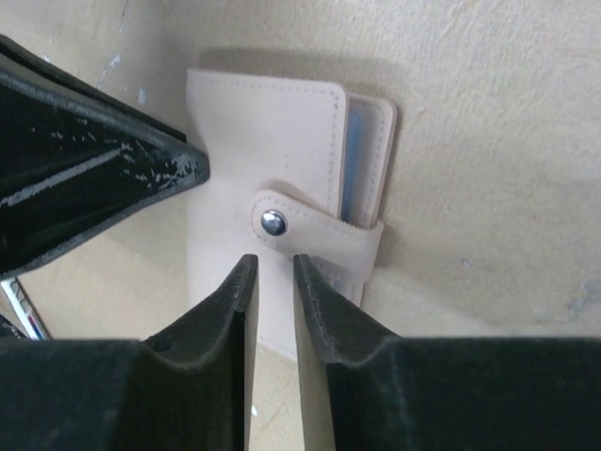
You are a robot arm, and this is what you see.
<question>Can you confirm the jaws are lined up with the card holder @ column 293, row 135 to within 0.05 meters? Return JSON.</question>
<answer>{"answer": true}</answer>
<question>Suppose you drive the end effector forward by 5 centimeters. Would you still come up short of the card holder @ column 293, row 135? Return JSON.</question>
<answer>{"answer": false}</answer>
